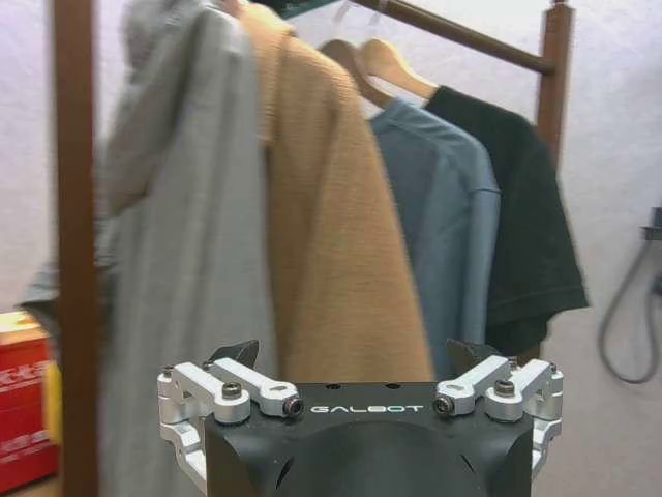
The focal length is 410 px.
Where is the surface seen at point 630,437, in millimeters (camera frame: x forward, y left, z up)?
(885, -642, -395)

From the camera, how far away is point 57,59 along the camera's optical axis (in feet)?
0.832

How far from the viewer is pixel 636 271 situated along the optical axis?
0.849m

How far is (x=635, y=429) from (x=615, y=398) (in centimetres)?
8.2

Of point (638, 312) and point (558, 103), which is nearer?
point (558, 103)

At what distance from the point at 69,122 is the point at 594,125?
36.70 inches

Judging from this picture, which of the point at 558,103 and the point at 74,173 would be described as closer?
the point at 74,173

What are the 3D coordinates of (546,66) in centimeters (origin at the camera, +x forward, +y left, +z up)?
(54.8, -28.6, 25.5)

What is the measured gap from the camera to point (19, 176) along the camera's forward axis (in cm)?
75.8

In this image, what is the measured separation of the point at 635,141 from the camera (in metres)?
0.833

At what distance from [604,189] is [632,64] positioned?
0.834 feet

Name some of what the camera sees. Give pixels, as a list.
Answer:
- black garment (521, 216)

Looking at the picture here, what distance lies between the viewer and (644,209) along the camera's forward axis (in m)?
0.841

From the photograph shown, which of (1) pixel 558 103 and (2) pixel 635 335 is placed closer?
(1) pixel 558 103

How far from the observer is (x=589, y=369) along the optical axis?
876mm

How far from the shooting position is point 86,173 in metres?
0.269

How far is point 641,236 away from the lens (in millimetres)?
843

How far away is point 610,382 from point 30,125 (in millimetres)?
1281
